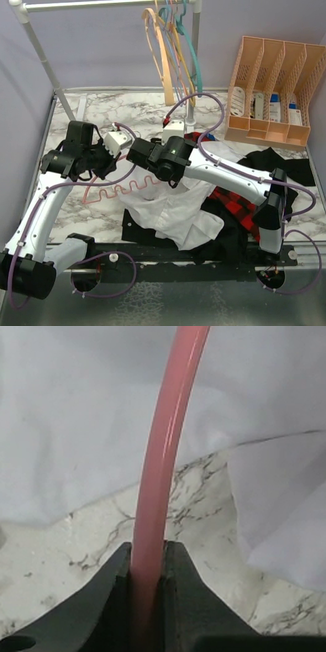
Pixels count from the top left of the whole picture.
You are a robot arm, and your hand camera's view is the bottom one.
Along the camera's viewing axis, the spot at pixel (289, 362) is 25.5 cm out.
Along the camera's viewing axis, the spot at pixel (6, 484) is 33.1 cm out.
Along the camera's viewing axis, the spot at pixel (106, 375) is 32.1 cm out.
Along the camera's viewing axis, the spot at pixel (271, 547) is 24.5 cm out.
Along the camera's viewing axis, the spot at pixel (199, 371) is 28.5 cm out.
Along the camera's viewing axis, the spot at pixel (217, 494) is 33.0 cm out.
